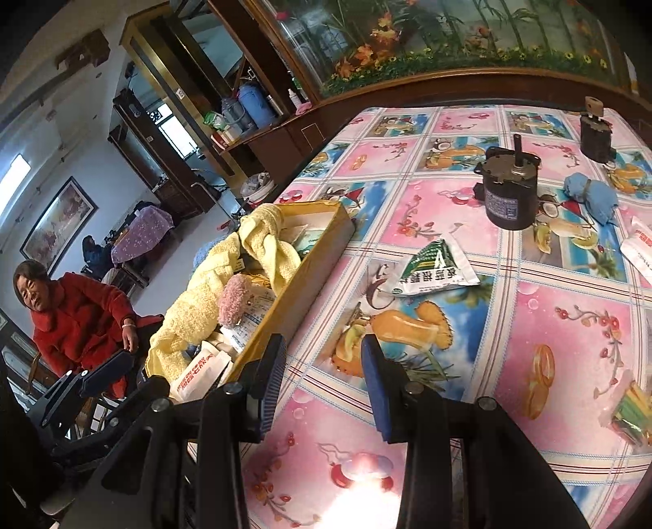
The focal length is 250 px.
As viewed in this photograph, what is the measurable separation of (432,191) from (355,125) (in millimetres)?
350

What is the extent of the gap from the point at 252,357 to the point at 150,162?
16.498 feet

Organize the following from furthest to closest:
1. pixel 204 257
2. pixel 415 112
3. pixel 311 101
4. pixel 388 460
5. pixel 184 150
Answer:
1. pixel 184 150
2. pixel 311 101
3. pixel 415 112
4. pixel 204 257
5. pixel 388 460

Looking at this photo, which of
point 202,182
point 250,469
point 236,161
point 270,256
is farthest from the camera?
point 202,182

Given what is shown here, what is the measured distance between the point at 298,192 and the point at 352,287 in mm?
256

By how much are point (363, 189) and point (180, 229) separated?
4.144 m

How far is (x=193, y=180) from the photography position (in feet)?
10.555

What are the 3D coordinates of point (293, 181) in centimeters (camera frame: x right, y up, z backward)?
(-5.9, 18.4, -46.4)

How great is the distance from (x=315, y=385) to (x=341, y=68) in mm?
1506

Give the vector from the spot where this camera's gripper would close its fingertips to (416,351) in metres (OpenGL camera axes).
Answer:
(0.070, -0.021, -0.047)

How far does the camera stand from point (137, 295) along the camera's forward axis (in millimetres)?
2958

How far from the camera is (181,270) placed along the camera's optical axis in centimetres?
254.2

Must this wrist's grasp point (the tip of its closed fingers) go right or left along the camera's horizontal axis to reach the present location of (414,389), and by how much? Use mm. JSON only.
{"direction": "right", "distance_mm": 31}

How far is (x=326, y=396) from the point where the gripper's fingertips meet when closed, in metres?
0.083

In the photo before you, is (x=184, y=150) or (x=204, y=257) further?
(x=184, y=150)

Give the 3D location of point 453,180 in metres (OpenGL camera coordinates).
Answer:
(0.166, 0.122, -0.273)

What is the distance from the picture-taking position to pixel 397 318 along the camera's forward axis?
0.203 meters

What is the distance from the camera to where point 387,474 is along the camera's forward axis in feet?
0.411

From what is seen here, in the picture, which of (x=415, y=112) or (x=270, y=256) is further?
(x=415, y=112)

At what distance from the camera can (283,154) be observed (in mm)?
1526

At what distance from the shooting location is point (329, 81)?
1.148m

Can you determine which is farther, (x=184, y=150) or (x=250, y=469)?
(x=184, y=150)

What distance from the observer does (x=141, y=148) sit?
3269 millimetres

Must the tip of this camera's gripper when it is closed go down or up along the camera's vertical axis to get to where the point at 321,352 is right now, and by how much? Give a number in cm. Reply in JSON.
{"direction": "down", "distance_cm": 3.1}

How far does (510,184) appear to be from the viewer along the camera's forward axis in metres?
0.159

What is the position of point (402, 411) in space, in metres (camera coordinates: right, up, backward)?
(0.026, -0.044, -0.071)

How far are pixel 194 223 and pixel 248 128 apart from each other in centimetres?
235.2
